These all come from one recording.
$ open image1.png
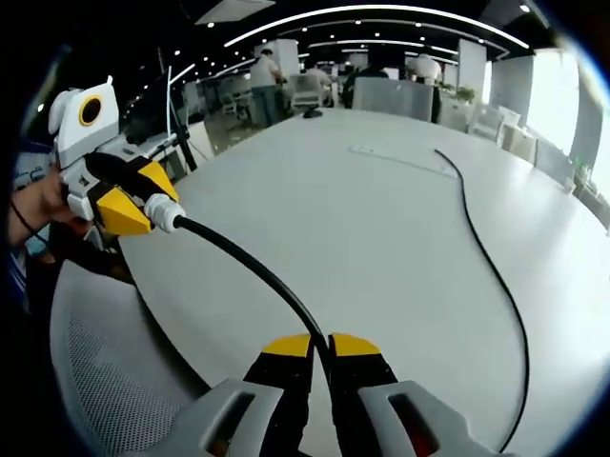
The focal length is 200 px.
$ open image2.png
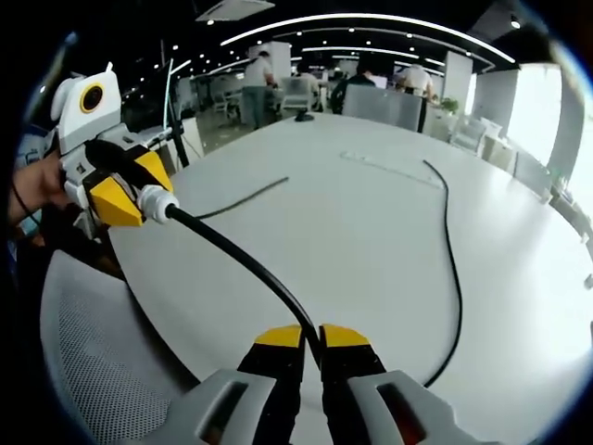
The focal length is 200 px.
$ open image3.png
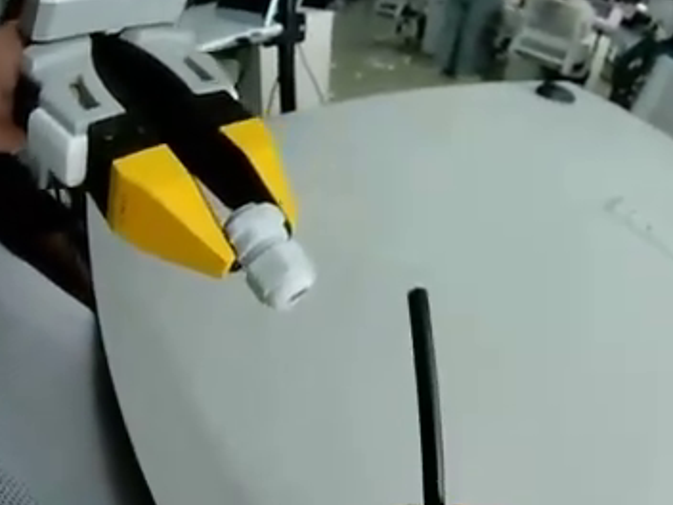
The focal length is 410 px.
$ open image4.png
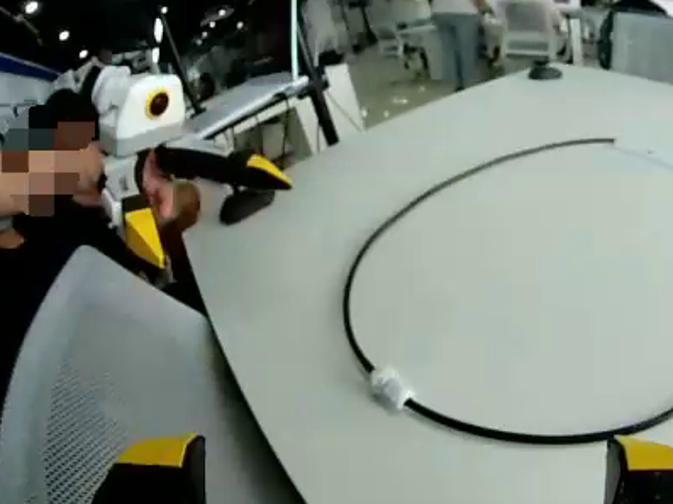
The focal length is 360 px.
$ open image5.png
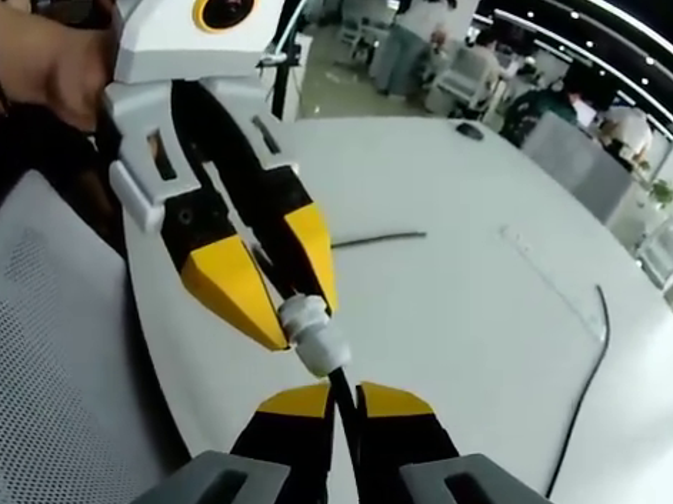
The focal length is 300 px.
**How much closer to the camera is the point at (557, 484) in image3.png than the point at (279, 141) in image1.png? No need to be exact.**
44 centimeters

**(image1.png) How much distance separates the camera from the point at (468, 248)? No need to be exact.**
25 centimeters

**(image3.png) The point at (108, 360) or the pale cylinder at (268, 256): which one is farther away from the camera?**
the point at (108, 360)

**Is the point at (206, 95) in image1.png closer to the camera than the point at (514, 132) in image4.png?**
no

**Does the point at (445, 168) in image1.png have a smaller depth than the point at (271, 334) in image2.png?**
no

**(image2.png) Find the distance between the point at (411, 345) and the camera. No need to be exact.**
18 centimeters

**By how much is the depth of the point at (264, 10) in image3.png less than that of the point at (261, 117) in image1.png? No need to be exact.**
270 centimeters

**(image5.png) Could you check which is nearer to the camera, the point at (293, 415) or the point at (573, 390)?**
the point at (293, 415)

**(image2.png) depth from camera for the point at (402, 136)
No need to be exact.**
74 centimeters

